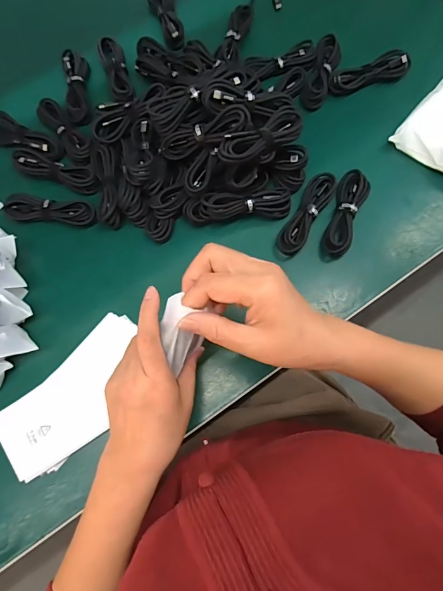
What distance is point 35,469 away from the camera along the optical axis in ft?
1.22

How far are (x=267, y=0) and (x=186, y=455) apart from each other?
646 mm

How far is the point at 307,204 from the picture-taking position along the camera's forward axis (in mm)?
441

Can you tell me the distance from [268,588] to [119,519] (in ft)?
0.46

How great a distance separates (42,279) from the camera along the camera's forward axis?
17.49 inches

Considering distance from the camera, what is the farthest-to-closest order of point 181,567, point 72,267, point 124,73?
point 124,73, point 72,267, point 181,567

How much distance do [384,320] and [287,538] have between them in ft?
3.94

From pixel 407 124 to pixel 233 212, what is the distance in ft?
0.85

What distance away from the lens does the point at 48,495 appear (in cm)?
37.3

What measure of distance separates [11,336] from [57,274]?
0.300 feet

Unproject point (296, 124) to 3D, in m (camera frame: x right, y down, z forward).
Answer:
(0.085, -0.195, 0.407)

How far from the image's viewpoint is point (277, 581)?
19.9 centimetres

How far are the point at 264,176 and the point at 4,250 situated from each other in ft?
1.04

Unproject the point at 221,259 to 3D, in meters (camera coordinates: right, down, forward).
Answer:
(0.000, -0.028, 0.271)

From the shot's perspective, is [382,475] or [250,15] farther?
[250,15]

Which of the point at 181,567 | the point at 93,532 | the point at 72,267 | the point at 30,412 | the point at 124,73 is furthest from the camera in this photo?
the point at 124,73

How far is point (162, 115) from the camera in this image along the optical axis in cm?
40.8

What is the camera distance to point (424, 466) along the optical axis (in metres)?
0.24

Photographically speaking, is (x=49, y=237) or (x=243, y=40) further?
(x=243, y=40)

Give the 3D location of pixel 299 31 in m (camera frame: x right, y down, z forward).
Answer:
(0.116, -0.394, 0.532)

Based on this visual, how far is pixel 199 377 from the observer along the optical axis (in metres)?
0.46

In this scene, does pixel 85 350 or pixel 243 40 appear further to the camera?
pixel 243 40

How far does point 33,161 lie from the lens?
0.46m
